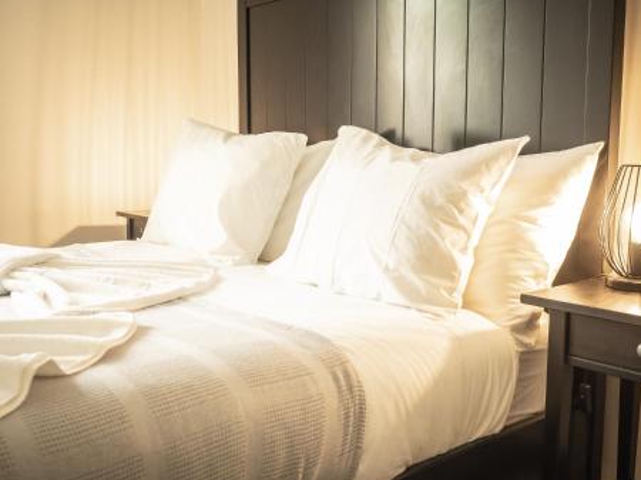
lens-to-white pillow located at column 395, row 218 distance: 2.61 m.
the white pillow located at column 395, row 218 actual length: 0.65 m.
